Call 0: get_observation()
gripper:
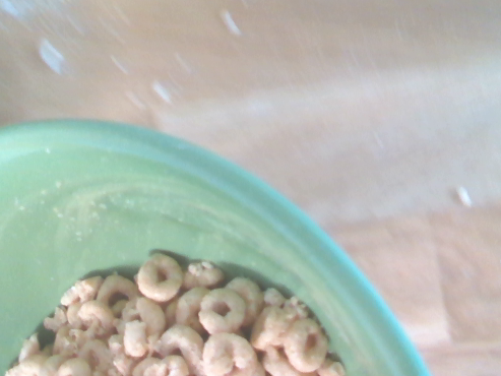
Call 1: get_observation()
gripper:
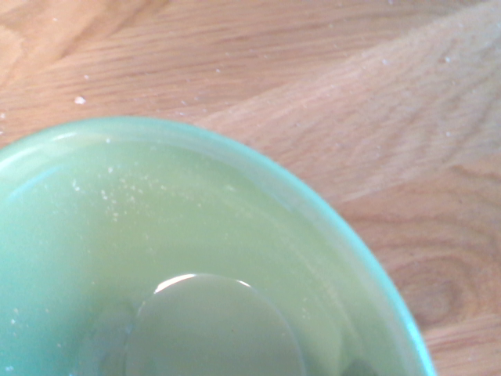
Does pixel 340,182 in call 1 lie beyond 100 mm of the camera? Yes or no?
yes
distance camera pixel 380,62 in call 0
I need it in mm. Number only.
235
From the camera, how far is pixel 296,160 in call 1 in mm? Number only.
171
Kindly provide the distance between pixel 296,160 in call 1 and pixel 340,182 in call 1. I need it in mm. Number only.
17
